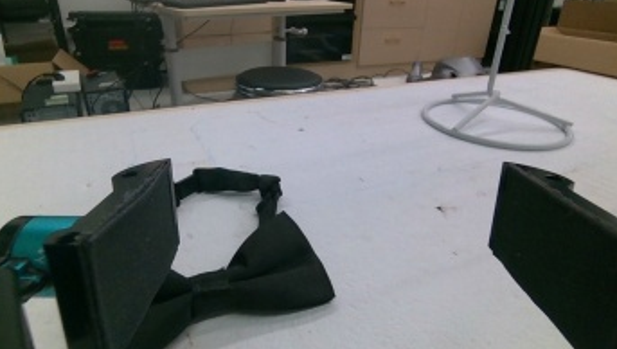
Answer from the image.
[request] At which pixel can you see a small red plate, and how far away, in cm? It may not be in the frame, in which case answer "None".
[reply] None
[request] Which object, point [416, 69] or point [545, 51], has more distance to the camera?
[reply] point [416, 69]
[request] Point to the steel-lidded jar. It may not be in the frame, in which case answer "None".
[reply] None
